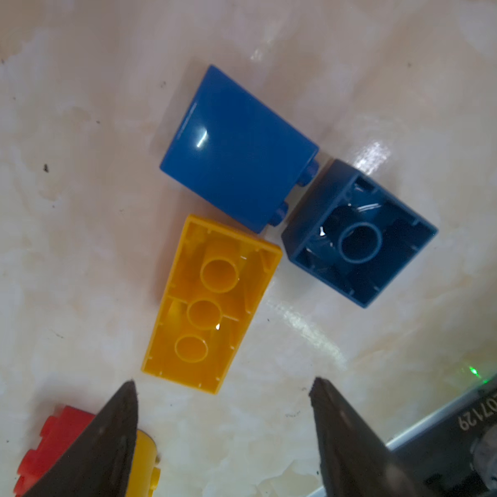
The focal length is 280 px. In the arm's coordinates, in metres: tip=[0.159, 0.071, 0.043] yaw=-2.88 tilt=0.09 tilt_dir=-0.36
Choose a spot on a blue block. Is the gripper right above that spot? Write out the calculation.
Blue block: pixel (354, 235)
Going straight down, the gripper lands at: (223, 366)
Error right in the image ≈ 0.042 m
Error up in the image ≈ 0.049 m
Image right, in the arm's axes = (cos(yaw), sin(yaw)) = (cos(-2.88), sin(-2.88)) = (-0.966, -0.259)
Image up, in the arm's axes = (-sin(yaw), cos(yaw)) = (0.259, -0.966)
Move = error right × image right + error up × image up = 0.042 × (-0.966, -0.259) + 0.049 × (0.259, -0.966) = (-0.028, -0.058) m
New position = tip + move = (0.159, 0.071) + (-0.028, -0.058) = (0.131, 0.013) m
Length of the move = √((-0.028)² + (-0.058)²) = 0.064 m
Lined up (within 0.02 m)? 0.064 ≥ 0.02, so no
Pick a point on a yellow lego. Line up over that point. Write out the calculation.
Yellow lego: pixel (225, 263)
Going straight down, the gripper lands at: (223, 366)
Error right in the image ≈ 0.001 m
Error up in the image ≈ 0.037 m
Image right, in the arm's axes = (cos(yaw), sin(yaw)) = (cos(-2.88), sin(-2.88)) = (-0.966, -0.259)
Image up, in the arm's axes = (-sin(yaw), cos(yaw)) = (0.259, -0.966)
Move = error right × image right + error up × image up = 0.001 × (-0.966, -0.259) + 0.037 × (0.259, -0.966) = (0.009, -0.036) m
New position = tip + move = (0.159, 0.071) + (0.009, -0.036) = (0.168, 0.035) m
Length of the move = √(0.009² + (-0.036)²) = 0.037 m
Lined up before moving (within 0.02 m)? 0.037 ≥ 0.02, so no
